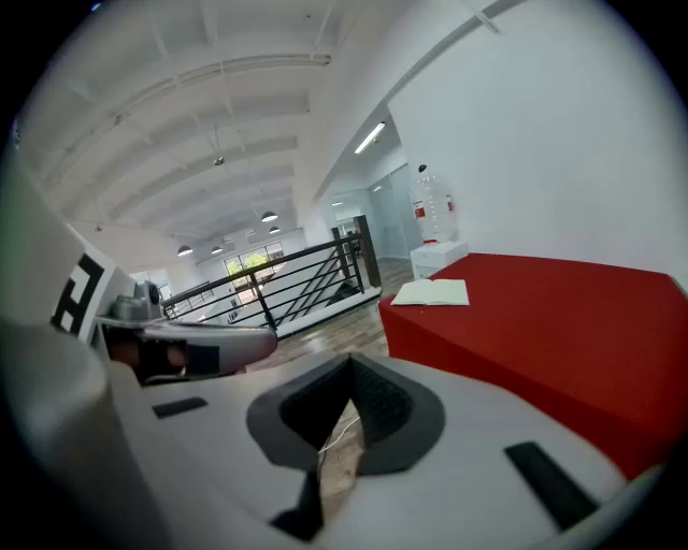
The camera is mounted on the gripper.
Q1. For my depth test, please say which of the point at column 297, row 334 and the point at column 398, row 189 is the farther object.
A1. the point at column 398, row 189

Q2. How much distance lies between the point at column 372, row 173 and the point at column 410, row 279, point to point (metres)?
A2. 3.61 meters

Q3. Identify the one closer to the camera: the point at column 382, row 200 or the point at column 482, row 278.
A3. the point at column 482, row 278

Q4. distance from camera to the point at column 202, row 206 (metres)?
A4. 4.13 meters

